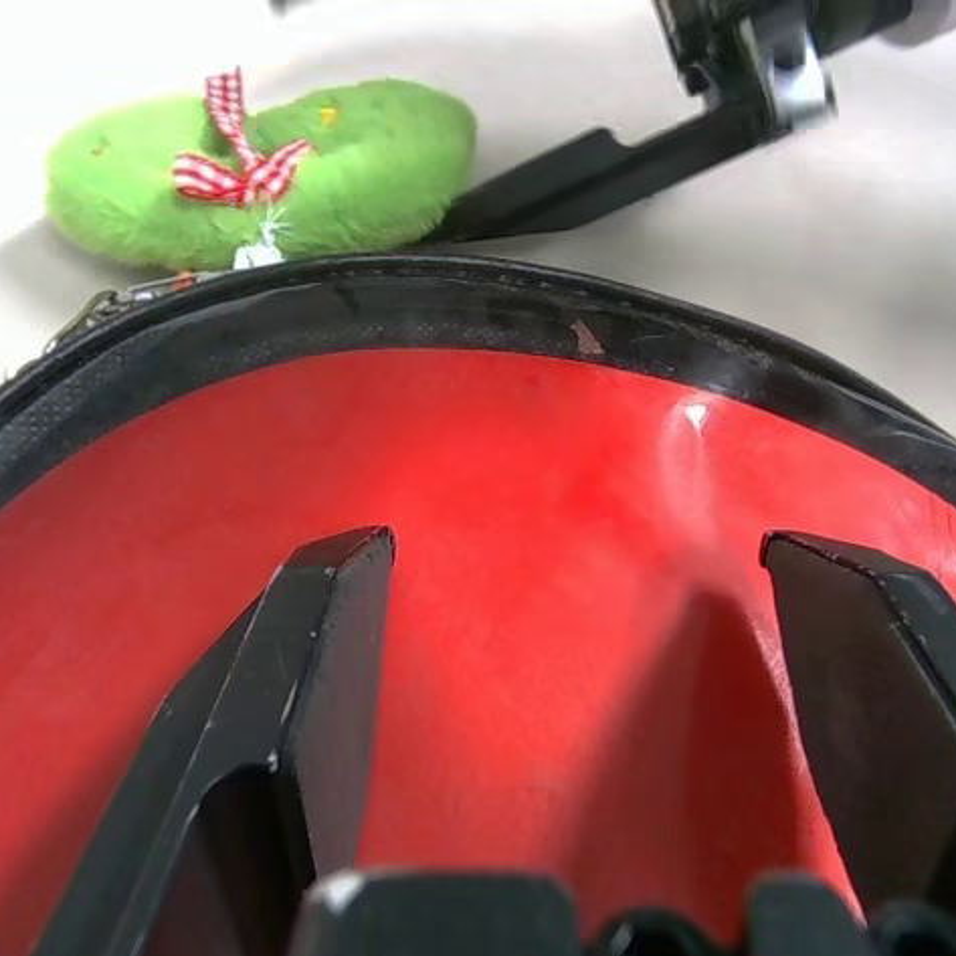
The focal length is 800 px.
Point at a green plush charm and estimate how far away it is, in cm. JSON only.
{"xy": [176, 182], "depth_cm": 16.6}
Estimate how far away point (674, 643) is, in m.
0.11
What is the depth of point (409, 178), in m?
0.17
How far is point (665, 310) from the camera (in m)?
0.14
